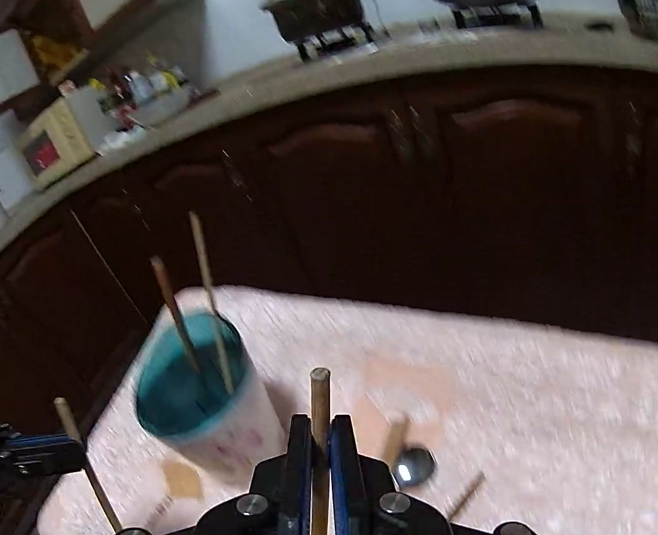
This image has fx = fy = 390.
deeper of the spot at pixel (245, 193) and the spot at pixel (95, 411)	The spot at pixel (95, 411).
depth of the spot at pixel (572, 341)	30.1cm.
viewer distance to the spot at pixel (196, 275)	118.1cm.
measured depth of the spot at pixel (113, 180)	103.3cm.
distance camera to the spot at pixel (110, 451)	41.3cm.
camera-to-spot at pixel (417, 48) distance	58.1cm.
